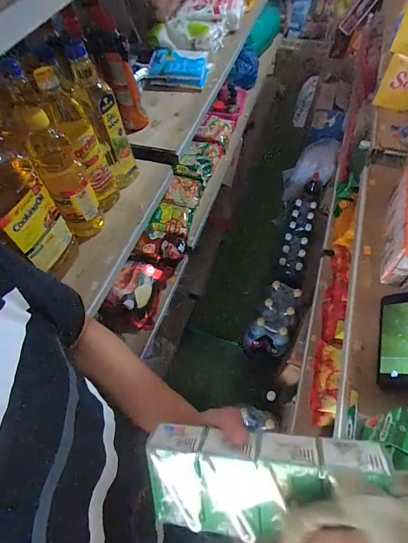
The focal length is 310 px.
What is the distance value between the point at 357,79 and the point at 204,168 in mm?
1288

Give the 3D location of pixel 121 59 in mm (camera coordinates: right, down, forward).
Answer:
(-199, -510, 752)

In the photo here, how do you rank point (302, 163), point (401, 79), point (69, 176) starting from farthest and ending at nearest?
point (302, 163) > point (401, 79) > point (69, 176)

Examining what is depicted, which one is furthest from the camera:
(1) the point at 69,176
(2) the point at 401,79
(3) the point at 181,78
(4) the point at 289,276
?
(4) the point at 289,276

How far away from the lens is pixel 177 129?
0.911 meters

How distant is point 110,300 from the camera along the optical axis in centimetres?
97.4

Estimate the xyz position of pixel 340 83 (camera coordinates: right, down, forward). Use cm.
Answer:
(91.5, -126.5, 209.6)

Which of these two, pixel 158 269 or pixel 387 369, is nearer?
pixel 387 369

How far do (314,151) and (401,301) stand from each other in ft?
4.873

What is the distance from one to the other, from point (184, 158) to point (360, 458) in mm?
1219

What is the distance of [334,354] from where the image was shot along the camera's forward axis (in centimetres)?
82.6

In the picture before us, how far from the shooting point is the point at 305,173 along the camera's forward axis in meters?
1.872

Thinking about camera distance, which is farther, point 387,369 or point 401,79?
point 401,79

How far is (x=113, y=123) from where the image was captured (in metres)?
0.654

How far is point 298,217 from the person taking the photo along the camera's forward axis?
66.62 inches

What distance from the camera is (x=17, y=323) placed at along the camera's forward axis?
0.860ft

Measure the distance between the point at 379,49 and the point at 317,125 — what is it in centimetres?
45.4

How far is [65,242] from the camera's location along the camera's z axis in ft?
1.980

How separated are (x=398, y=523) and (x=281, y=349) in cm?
111.4

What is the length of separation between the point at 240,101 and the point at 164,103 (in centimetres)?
67.4

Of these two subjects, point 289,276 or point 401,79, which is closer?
point 401,79

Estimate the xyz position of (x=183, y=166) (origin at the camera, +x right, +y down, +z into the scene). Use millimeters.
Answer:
(-82, -432, 1281)

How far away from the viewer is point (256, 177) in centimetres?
163.9
